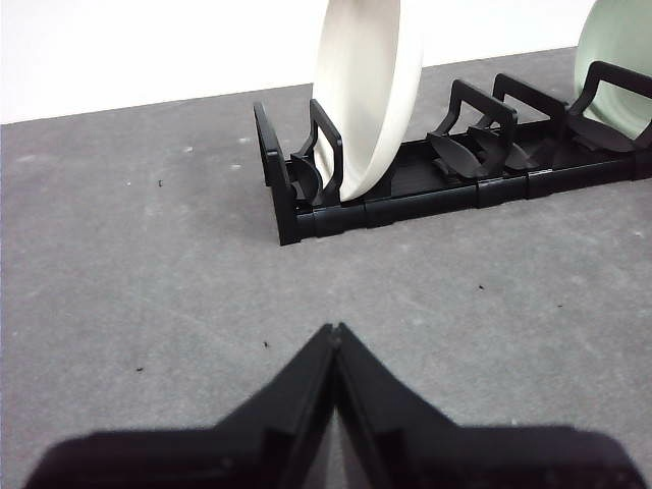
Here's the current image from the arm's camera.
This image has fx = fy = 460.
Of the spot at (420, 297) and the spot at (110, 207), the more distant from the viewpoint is the spot at (110, 207).
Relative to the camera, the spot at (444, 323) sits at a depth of 28.5 cm.
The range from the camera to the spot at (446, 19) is 70.5 cm.
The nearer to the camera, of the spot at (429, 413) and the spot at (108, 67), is the spot at (429, 413).
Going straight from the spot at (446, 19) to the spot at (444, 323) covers 58.2 cm.
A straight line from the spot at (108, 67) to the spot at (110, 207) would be 30.7 cm long.
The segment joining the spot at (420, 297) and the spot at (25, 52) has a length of 61.1 cm.
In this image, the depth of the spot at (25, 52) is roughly 59.8 cm.
